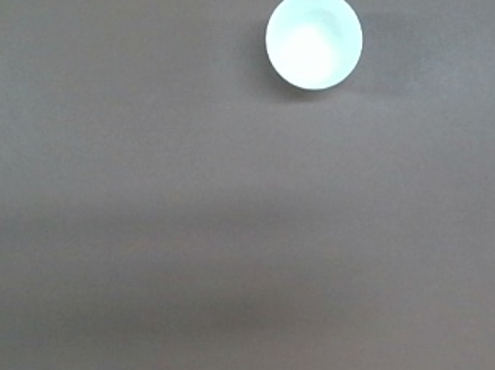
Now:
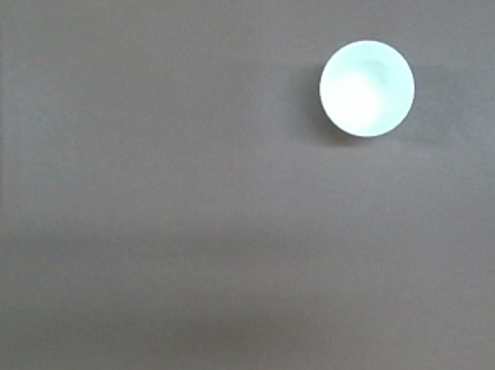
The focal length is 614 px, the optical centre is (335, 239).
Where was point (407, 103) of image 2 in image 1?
[356, 53]
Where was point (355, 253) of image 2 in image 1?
[319, 210]
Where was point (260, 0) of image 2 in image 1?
out of view
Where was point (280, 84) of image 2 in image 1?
[232, 41]
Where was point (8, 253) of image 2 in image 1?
out of view
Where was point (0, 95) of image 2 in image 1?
out of view
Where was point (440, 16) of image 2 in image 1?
out of view
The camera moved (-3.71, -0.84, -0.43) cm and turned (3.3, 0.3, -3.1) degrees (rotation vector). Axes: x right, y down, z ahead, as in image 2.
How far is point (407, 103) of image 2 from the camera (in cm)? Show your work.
In image 1: (356, 53)
Lens distortion: small
With the camera's turn undone = (356, 53) rotated by (-3.3, -0.3, 3.1) degrees = (361, 92)
Parallax in x = 361 - 407 = -46 px
Pixels from centre = 361 - 335 = 26 px
Depth = (focal length * move right - pixels from centre * move ahead) / parallax = (614 * (-3.71) - 26 * (-0.43)) / (-46) = (-2277.94 - (-11.18)) / (-46) = -2266.76 / (-46) = 49.3 cm
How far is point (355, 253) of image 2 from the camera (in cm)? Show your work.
In image 1: (319, 210)
Lens distortion: small
With the camera's turn undone = (319, 210) rotated by (-3.3, -0.3, 3.1) degrees = (316, 244)
Parallax in x = 316 - 355 = -39 px
Pixels from centre = 316 - 335 = -19 px
Depth = (focal length * move right - pixels from centre * move ahead) / parallax = (614 * (-3.71) - (-19) * (-0.43)) / (-39) = (-2277.94 - 8.17) / (-39) = -2286.11 / (-39) = 58.6 cm
